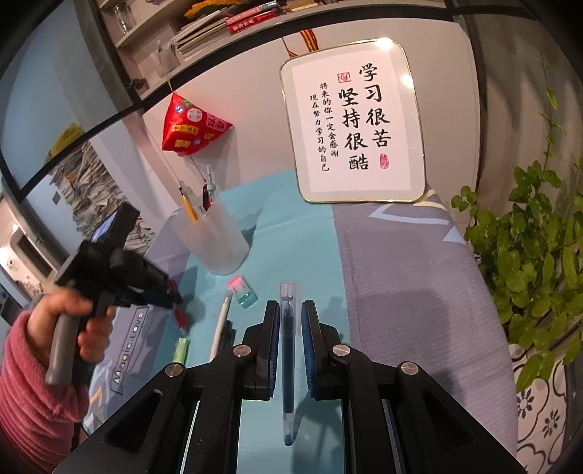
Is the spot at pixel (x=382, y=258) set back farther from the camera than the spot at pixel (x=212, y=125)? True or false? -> False
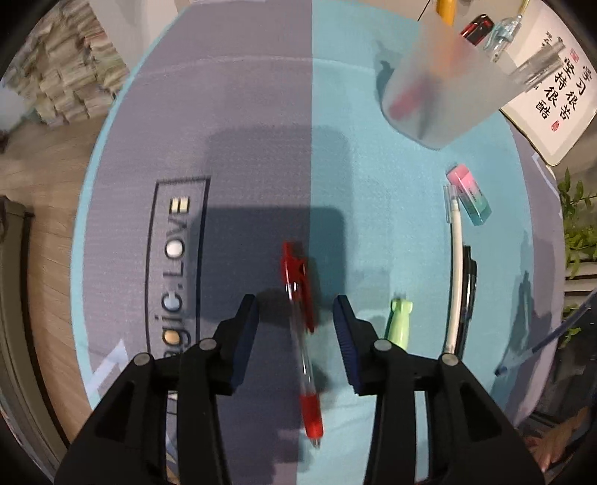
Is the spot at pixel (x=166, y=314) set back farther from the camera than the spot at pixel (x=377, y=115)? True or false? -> False
